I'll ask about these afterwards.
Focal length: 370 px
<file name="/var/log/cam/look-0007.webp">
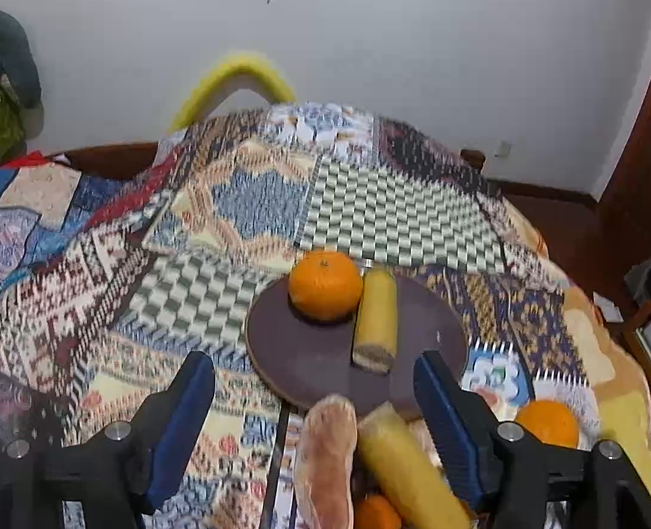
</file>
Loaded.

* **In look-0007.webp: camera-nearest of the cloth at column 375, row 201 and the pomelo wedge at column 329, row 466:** pomelo wedge
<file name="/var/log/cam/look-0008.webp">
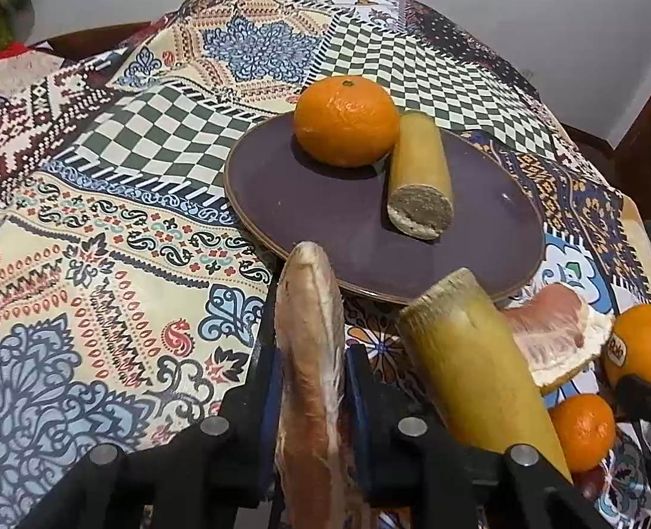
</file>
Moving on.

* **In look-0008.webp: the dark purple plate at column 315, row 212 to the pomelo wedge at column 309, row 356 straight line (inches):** 4.1
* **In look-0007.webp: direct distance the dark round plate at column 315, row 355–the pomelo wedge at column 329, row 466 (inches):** 4.2
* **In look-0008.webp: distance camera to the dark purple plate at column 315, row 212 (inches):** 7.6
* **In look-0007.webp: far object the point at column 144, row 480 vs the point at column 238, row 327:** point at column 238, row 327
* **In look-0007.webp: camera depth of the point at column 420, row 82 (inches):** 53.9
